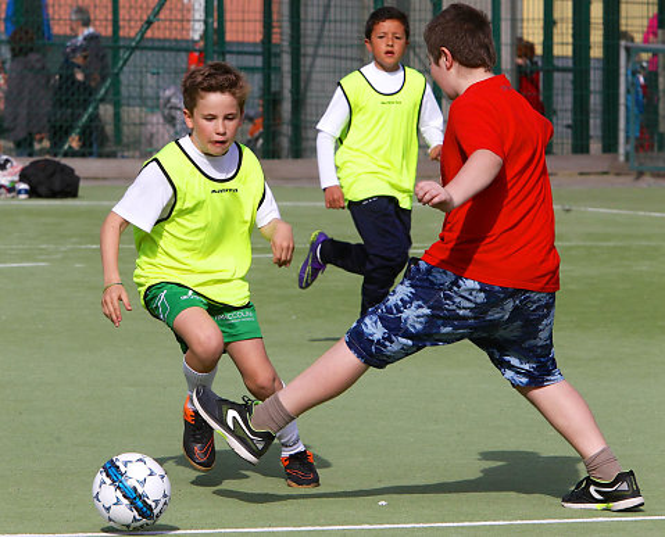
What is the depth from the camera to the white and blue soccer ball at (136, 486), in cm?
970.3
